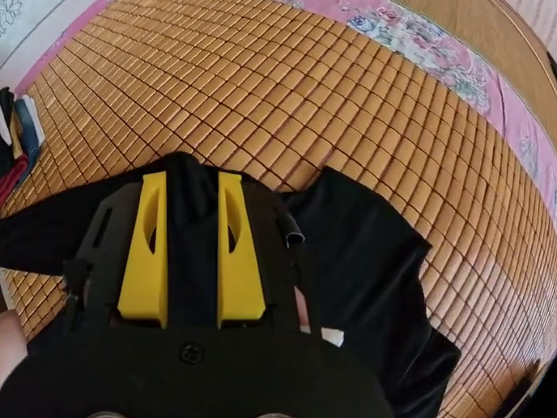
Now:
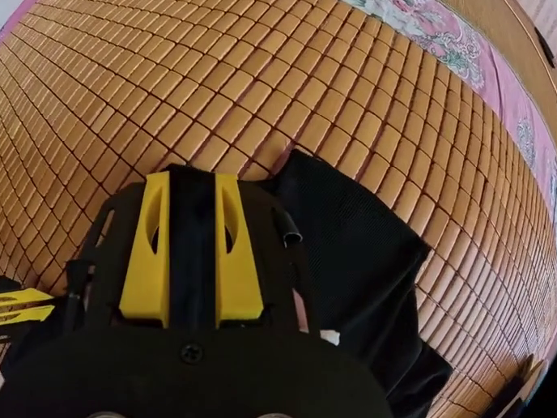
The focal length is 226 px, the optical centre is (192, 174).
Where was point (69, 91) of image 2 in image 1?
[144, 95]
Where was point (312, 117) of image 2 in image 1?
[347, 130]
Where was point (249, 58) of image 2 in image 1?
[300, 83]
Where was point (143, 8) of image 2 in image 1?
[209, 34]
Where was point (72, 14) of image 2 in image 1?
[140, 31]
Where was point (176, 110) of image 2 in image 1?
[242, 118]
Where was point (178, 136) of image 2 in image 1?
[246, 137]
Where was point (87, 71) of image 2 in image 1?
[161, 81]
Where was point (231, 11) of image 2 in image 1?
[285, 44]
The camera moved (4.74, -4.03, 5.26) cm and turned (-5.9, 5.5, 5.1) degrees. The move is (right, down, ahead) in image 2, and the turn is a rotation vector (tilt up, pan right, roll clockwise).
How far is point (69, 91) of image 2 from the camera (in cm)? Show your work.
In image 1: (144, 95)
Lens distortion: too large to triangulate
Depth ~ 27.8 cm
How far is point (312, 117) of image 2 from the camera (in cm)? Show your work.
In image 1: (347, 130)
Lens distortion: too large to triangulate
Depth ~ 18.8 cm
